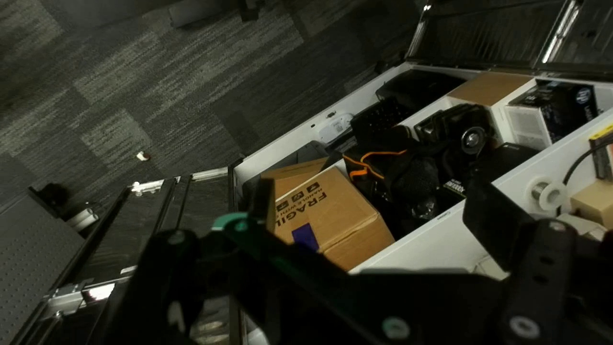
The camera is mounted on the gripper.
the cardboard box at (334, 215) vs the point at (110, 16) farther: The cardboard box at (334, 215)
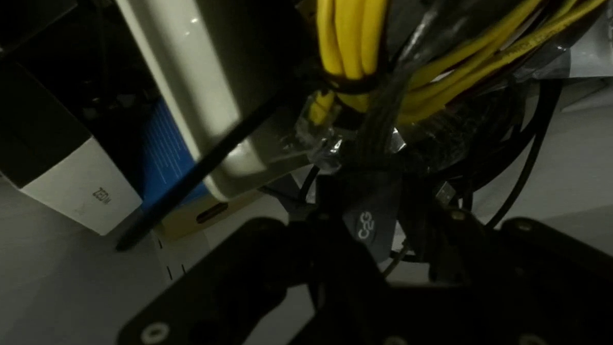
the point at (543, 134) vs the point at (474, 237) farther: The point at (543, 134)
